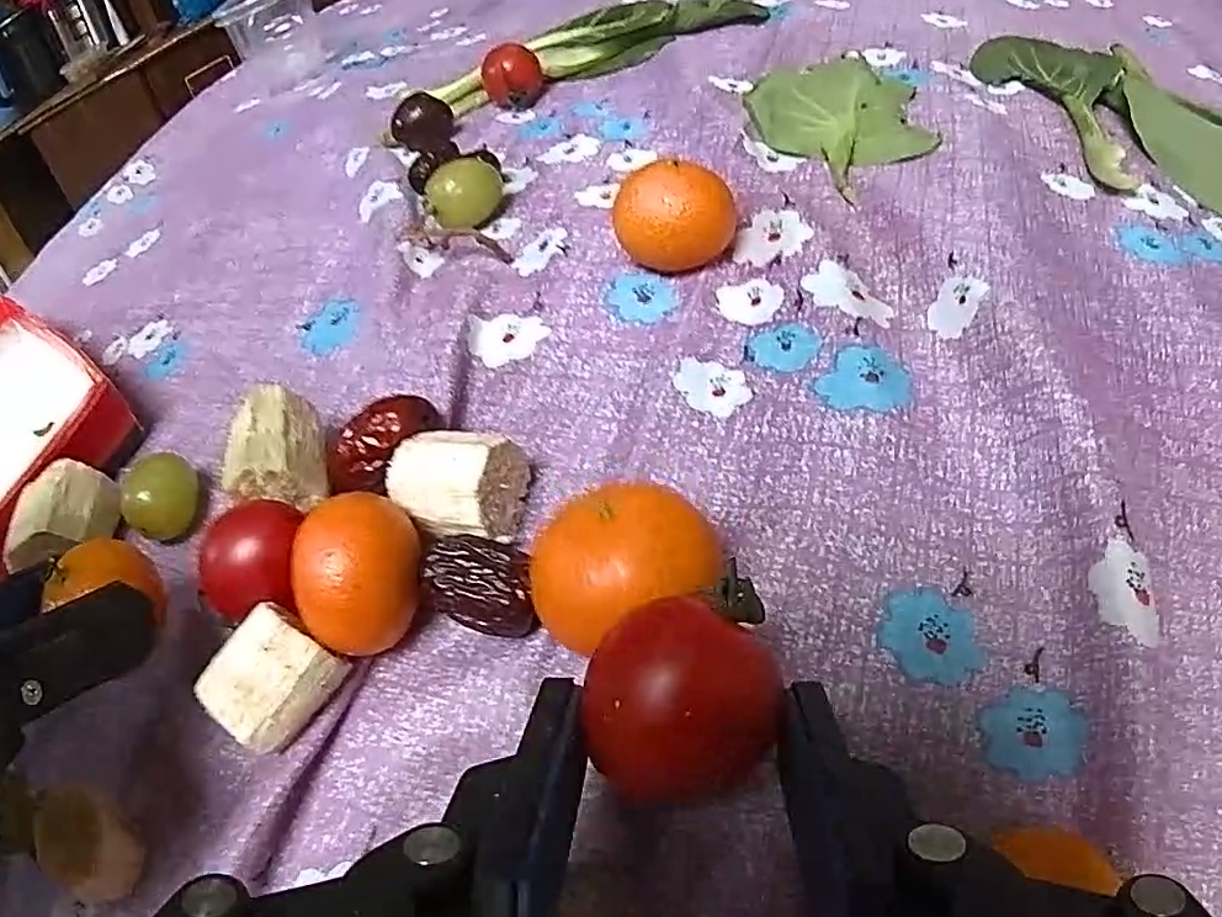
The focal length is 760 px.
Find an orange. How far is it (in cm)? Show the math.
Pixel: (673, 217)
Endpoints: (612, 216), (737, 216)
Size in the image = 737 − 612 = 125 px
Actual size ≈ 3.6 cm
Depth = focal length × actual size / size in the image = 760 × 3.6 / 125 = 21.9 cm
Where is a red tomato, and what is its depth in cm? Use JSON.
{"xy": [680, 690], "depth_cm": 10.5}
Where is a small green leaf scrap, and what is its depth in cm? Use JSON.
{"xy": [838, 111], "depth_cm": 25.8}
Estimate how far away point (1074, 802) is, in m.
0.12
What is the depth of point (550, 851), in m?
0.09
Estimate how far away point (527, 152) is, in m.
0.29
